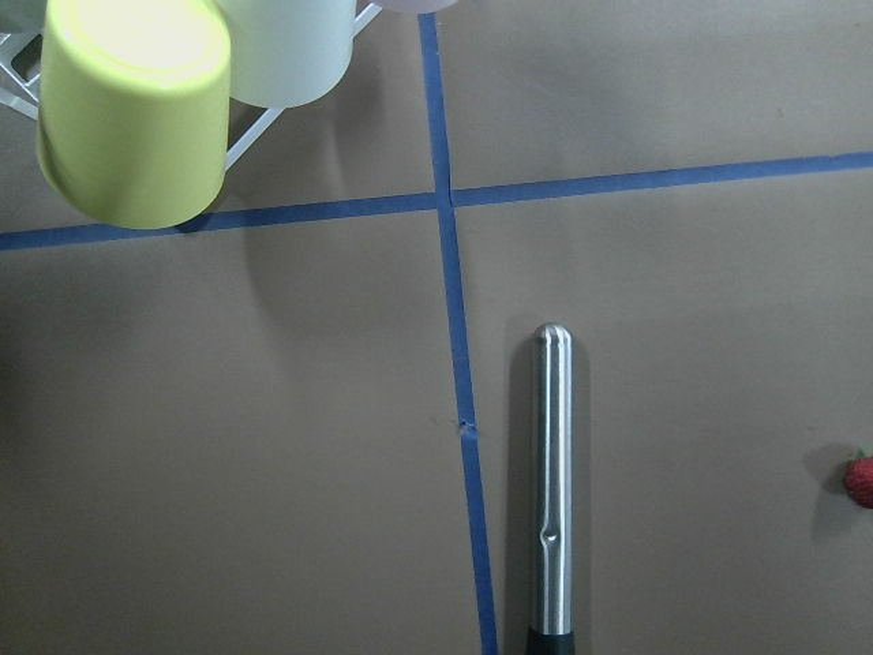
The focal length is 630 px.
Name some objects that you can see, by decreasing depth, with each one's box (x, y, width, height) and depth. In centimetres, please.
silver metal rod: [532, 323, 41, 312], 35.3 cm
silver metal rod: [225, 3, 157, 168], 35.2 cm
white dish rack: [0, 3, 382, 166], 35.2 cm
silver metal rod: [0, 87, 38, 33], 30.9 cm
white cup: [216, 0, 140, 108], 24.8 cm
yellow cup: [37, 0, 194, 229], 21.4 cm

